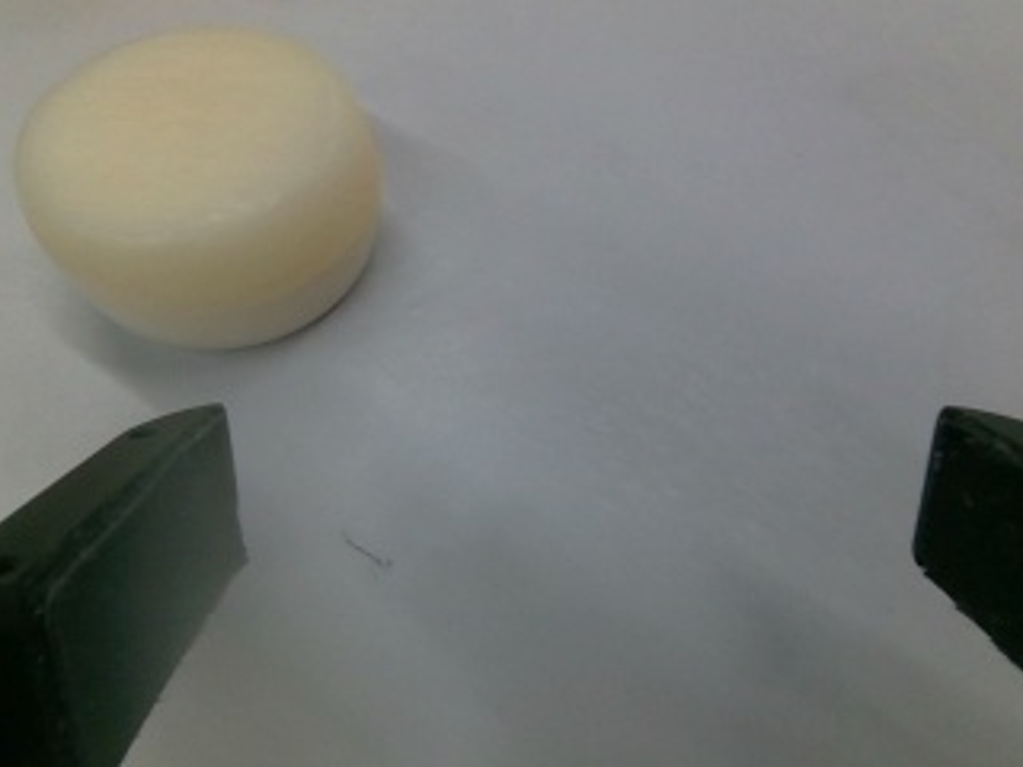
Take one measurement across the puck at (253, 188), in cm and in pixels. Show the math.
True size: about 6.4 cm
Edge pixels: (17, 188), (382, 188)
Apparent size = 382 - 17 = 365 px
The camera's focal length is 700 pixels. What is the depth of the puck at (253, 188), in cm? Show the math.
Depth = focal length * true size / apparent size = 700 * 6.4 / 365 = 12.3 cm
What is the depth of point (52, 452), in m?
0.135
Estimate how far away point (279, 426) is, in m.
0.138
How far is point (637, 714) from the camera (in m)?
0.115
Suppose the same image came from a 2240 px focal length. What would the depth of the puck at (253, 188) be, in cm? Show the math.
Depth = focal length * true size / apparent size = 2240 * 6.4 / 365 = 39.3 cm
